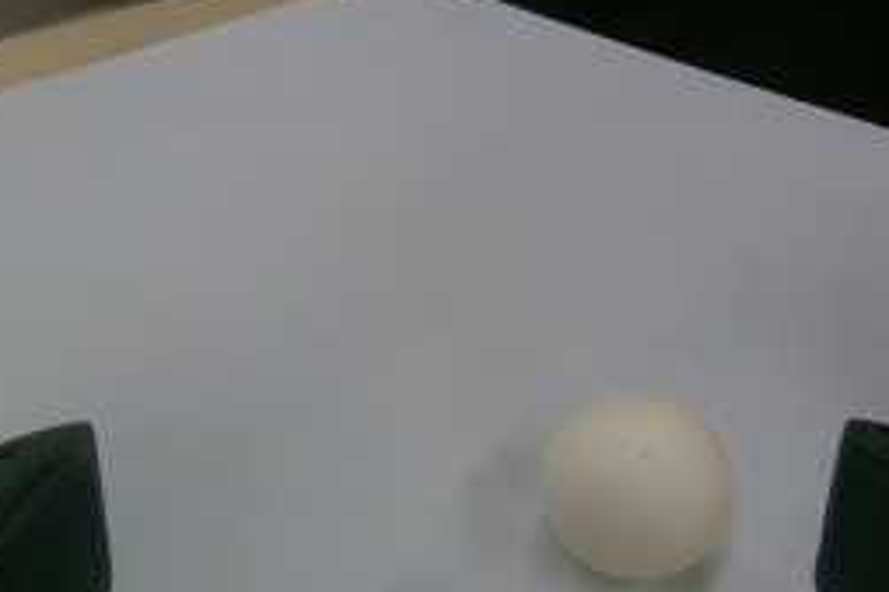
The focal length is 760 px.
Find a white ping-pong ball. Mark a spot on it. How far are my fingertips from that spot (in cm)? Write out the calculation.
Where the fingertips would meet: at (446, 453), depth ≈ 11.4 cm
White ping-pong ball: at (635, 478), depth ≈ 14.9 cm
Forward = object depth − fingertip depth = 14.9 − 11.4 = 3.5 cm
Right of the fingertips ≈ 4.0 cm
Down from the fingertips ≈ 0.7 cm
Straight-line distance = √(forward² + right² + down²) = √(3.5² + 4.0² + 0.7²) = 5.4 cm
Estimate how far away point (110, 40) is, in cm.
40.6
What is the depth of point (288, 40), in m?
0.37
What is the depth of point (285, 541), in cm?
17.5
